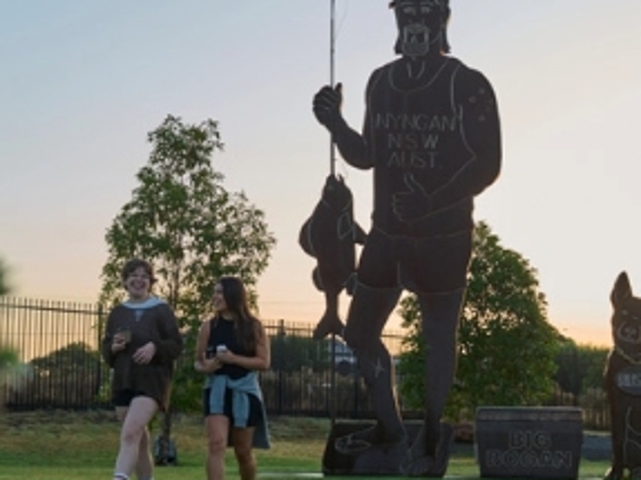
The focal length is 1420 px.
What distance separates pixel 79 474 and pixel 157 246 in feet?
27.1

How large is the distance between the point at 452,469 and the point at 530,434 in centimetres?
504

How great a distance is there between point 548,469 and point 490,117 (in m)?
4.18

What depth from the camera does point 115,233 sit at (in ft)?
89.1

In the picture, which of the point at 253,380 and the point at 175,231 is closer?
the point at 253,380

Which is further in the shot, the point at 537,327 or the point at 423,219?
the point at 537,327

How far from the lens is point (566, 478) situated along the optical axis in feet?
53.3

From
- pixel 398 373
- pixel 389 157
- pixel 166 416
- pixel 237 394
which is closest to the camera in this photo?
pixel 237 394

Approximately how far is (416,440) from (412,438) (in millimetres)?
95

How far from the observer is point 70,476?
18.1 meters

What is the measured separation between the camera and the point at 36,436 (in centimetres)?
2799

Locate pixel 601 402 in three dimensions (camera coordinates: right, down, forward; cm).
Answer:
(770, 446, 3868)

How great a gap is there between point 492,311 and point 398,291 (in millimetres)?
12092

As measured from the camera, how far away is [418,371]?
92.7 ft

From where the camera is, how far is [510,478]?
16.2 m

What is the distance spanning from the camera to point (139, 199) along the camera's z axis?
27188 mm

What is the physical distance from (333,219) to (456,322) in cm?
215

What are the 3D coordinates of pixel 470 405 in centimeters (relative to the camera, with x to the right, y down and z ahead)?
(307, 339, 2912)

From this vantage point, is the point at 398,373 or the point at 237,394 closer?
the point at 237,394

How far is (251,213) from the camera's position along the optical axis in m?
27.4

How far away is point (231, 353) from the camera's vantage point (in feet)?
31.0

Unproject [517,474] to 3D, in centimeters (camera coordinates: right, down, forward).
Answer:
(226, 270, 1629)

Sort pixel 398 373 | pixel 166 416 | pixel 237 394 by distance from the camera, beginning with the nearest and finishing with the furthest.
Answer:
pixel 237 394 → pixel 166 416 → pixel 398 373
